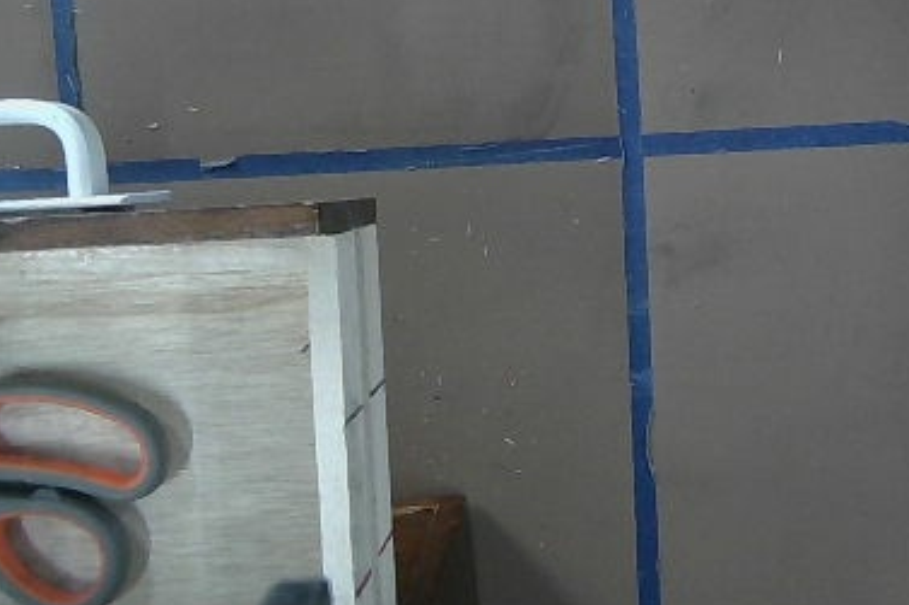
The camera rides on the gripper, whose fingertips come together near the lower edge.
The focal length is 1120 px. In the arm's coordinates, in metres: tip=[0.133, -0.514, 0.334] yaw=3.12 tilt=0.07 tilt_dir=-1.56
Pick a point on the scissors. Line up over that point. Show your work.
Scissors: at (13, 500)
Where the gripper would land: (620, 299)
Gap right in the picture ≈ -0.203 m
Gap up in the picture ≈ -0.044 m
Picture right, in the arm's axes = (cos(yaw), sin(yaw)) = (cos(3.12), sin(3.12)) = (-1.000, 0.022)
Picture up, in the arm's axes = (-sin(yaw), cos(yaw)) = (-0.022, -1.000)
Move = gap right × picture right + gap up × picture up = -0.203 × (-1.000, 0.022) + (-0.044) × (-0.022, -1.000) = (0.204, 0.040) m
Goal = tip + move = (0.133, -0.514) + (0.204, 0.040) = (0.337, -0.474) m
Distance to move = √(0.204² + 0.040²) = 0.208 m
Lined up before moving (within 0.02 m)? 0.208 ≥ 0.02, so no
